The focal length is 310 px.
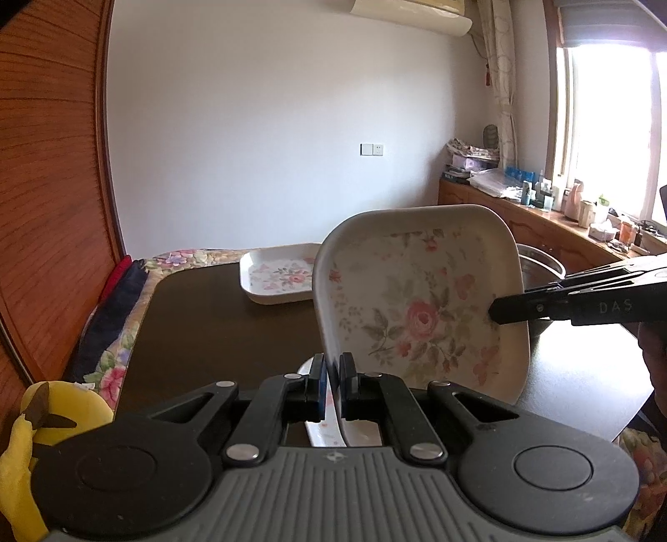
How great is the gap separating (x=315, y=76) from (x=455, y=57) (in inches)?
43.24

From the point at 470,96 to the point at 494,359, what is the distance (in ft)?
8.14

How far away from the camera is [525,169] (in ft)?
5.63

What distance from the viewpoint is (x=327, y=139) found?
1.89m

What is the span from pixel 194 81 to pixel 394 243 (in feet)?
6.79

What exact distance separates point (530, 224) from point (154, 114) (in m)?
2.37

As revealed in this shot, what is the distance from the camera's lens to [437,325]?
0.571ft

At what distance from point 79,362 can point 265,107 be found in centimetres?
176.6

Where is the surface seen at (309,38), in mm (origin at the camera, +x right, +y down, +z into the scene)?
(-181, -1612, 1514)

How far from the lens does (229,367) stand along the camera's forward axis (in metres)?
0.28

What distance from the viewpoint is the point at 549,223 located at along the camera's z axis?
126.7 centimetres

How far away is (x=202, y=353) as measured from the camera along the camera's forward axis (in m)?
0.29

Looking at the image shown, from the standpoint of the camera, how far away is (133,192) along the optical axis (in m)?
1.71

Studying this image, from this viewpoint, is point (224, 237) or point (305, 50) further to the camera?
point (224, 237)

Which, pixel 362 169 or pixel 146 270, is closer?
pixel 146 270

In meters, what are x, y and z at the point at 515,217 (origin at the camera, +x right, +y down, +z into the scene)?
(1.012, -0.399, 1.507)

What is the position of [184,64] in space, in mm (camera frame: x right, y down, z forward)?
(-974, -1424, 1407)

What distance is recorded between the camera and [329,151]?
6.337ft

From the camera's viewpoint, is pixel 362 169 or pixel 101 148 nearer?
pixel 101 148

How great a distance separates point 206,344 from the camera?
30.3cm

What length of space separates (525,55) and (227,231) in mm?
2465

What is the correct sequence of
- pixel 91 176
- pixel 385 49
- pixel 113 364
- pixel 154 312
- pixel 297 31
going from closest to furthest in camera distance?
pixel 154 312 → pixel 113 364 → pixel 91 176 → pixel 297 31 → pixel 385 49

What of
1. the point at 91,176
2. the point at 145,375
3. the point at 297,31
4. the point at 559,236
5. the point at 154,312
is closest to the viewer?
the point at 145,375
